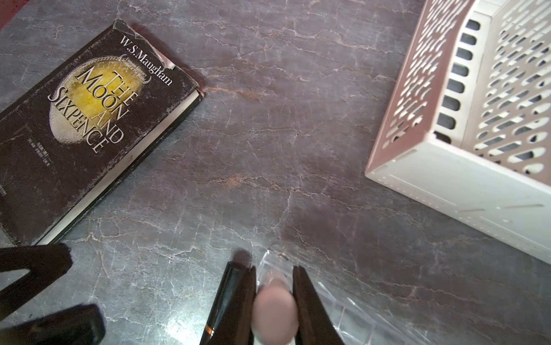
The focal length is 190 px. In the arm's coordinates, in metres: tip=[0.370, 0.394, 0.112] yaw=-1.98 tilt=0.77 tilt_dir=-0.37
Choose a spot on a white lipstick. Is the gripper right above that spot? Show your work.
White lipstick: pixel (275, 310)
Where the gripper would land: (273, 279)
Error right in the image ~ 0.001 m
Error up in the image ~ -0.005 m
Image right, in the arm's axes = (cos(yaw), sin(yaw)) = (cos(-1.98), sin(-1.98)) = (-0.398, -0.917)
Image up, in the arm's axes = (-sin(yaw), cos(yaw)) = (0.917, -0.398)
Move = error right * image right + error up * image up = 0.001 * (-0.398, -0.917) + (-0.005) * (0.917, -0.398) = (-0.005, 0.001) m
New position = tip + move = (0.370, 0.394) + (-0.005, 0.001) = (0.365, 0.395) m
Distance to move = sqrt((-0.005)**2 + 0.001**2) = 0.005 m
Lined up (within 0.02 m)? 0.005 < 0.02, so yes
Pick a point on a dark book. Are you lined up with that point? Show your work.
Dark book: pixel (89, 125)
Where the gripper would land: (273, 279)
Error right in the image ~ -0.199 m
Error up in the image ~ 0.121 m
Image right, in the arm's axes = (cos(yaw), sin(yaw)) = (cos(-1.98), sin(-1.98)) = (-0.398, -0.917)
Image up, in the arm's axes = (-sin(yaw), cos(yaw)) = (0.917, -0.398)
Move = error right * image right + error up * image up = -0.199 * (-0.398, -0.917) + 0.121 * (0.917, -0.398) = (0.190, 0.134) m
New position = tip + move = (0.370, 0.394) + (0.190, 0.134) = (0.560, 0.528) m
Distance to move = sqrt(0.190**2 + 0.134**2) = 0.232 m
Lined up (within 0.02 m)? 0.232 >= 0.02, so no
